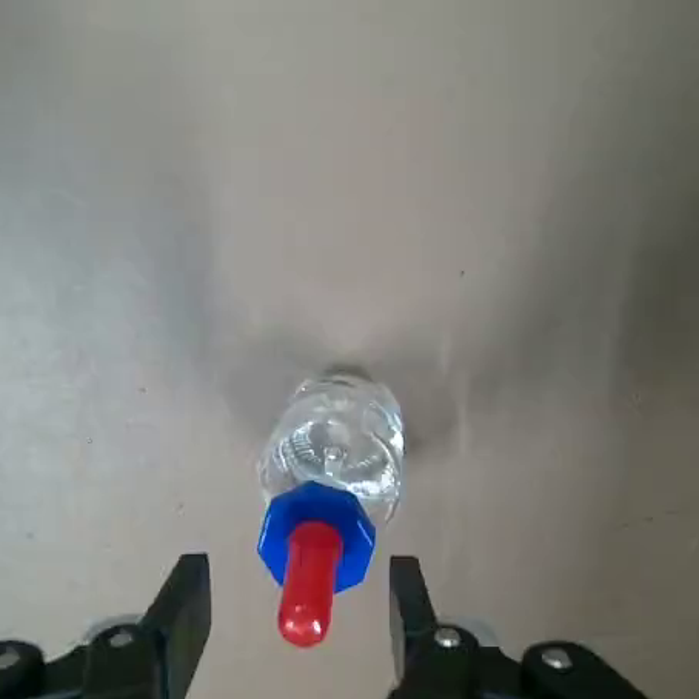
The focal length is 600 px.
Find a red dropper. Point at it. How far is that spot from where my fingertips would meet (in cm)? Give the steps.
Where the fingertips would meet: pixel (302, 581), depth ≈ 15.6 cm
Red dropper: pixel (313, 542), depth ≈ 16.9 cm
Ahead = object depth - fingertip depth = 16.9 - 15.6 = 1.3 cm
Right of the fingertips ≈ 0.2 cm
Down from the fingertips ≈ -0.6 cm
Straight-line distance = √(ahead² + right² + down²) = √(1.3² + 0.2² + (-0.6)²) = 1.4 cm
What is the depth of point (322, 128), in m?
0.244
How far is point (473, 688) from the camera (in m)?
0.092
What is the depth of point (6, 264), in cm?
27.5
